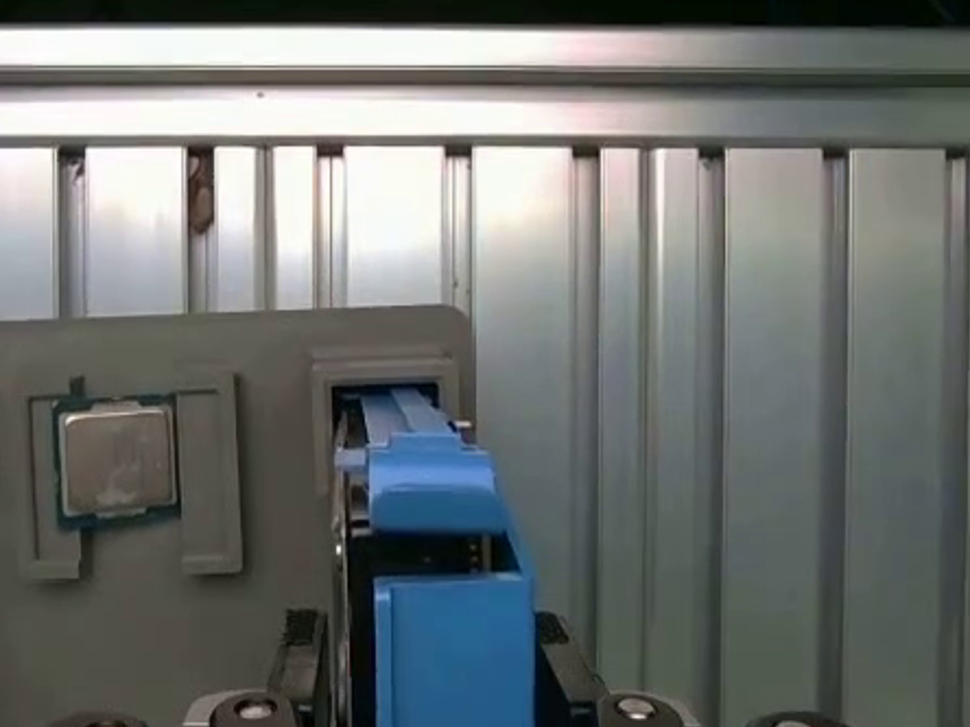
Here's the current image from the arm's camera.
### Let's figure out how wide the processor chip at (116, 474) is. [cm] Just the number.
3.2

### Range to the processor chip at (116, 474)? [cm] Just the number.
25.1

